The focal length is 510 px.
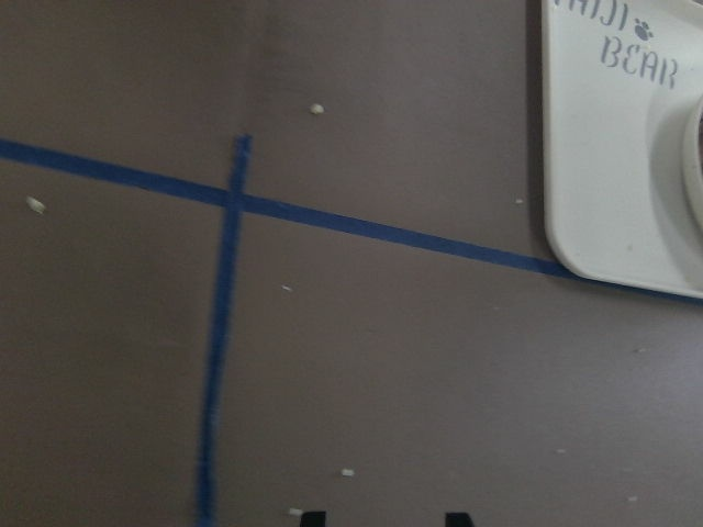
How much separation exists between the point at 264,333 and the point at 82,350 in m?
0.09

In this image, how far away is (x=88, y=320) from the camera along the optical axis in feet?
0.83

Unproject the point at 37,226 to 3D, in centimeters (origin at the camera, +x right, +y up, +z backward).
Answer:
(-15.5, 2.0, -25.2)

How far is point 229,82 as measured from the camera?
29.9 cm

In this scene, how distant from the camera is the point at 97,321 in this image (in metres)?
0.25

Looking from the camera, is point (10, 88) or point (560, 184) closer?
point (10, 88)

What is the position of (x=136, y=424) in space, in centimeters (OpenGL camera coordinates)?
(-10.6, -7.8, -25.1)

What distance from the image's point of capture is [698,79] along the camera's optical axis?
1.455 feet

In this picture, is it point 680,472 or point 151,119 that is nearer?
point 151,119

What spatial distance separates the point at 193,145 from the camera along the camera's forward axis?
0.29 meters

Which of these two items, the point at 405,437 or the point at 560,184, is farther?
the point at 560,184

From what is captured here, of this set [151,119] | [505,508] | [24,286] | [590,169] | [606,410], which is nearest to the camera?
[24,286]

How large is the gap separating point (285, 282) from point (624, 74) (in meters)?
0.33

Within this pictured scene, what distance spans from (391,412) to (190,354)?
0.385 feet

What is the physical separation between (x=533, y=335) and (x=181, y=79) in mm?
268

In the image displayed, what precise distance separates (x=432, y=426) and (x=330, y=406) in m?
0.06

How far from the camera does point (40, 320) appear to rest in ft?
0.81

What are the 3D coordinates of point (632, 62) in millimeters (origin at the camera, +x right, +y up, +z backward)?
(229, 168, -417)

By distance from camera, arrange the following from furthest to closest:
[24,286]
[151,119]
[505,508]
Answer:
1. [505,508]
2. [151,119]
3. [24,286]

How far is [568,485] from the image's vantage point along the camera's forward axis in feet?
1.06

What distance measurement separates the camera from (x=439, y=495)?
0.29m

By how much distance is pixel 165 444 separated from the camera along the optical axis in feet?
0.83

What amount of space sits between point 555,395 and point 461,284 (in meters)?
0.10
